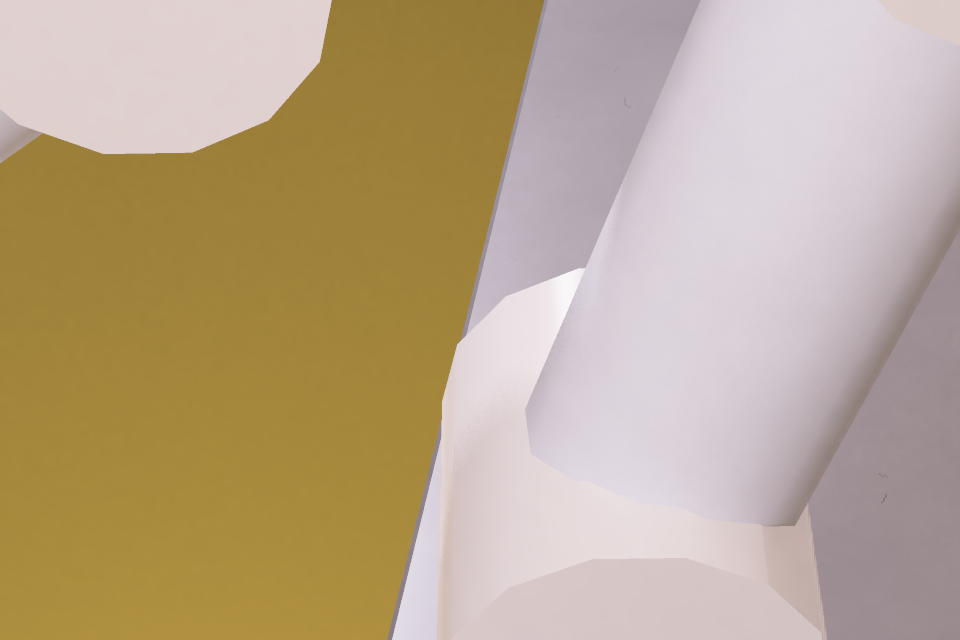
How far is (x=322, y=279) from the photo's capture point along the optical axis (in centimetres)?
219.6

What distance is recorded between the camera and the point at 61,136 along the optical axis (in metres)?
0.535

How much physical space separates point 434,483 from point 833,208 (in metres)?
0.364

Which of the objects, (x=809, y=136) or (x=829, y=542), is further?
(x=829, y=542)

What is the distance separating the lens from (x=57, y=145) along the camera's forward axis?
2.364 metres

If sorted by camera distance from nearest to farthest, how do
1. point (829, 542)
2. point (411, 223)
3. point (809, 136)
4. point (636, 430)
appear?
point (809, 136)
point (636, 430)
point (829, 542)
point (411, 223)

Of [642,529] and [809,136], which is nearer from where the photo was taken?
[809,136]

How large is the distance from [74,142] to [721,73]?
15.4 cm

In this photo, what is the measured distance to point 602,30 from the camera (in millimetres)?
1010

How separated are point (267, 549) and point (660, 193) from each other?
4.870 ft

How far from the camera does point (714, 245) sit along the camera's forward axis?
0.480 metres

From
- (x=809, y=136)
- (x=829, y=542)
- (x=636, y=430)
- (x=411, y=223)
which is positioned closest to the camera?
(x=809, y=136)

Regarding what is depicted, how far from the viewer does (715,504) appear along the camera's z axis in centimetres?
51.8

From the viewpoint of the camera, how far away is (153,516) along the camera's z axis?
1975 millimetres

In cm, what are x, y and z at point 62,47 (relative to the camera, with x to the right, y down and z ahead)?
(-9.0, -5.9, 51.9)

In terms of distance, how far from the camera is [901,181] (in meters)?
0.461

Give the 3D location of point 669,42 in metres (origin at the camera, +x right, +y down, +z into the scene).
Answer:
(0.079, -0.116, 1.002)

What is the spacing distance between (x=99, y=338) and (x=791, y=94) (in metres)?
1.737

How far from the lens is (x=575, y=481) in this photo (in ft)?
1.735

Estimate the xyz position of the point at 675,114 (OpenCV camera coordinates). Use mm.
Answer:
(39, -41, 483)

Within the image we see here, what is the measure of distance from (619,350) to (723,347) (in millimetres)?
27

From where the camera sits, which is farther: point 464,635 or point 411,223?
point 411,223

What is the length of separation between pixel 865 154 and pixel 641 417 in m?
0.085
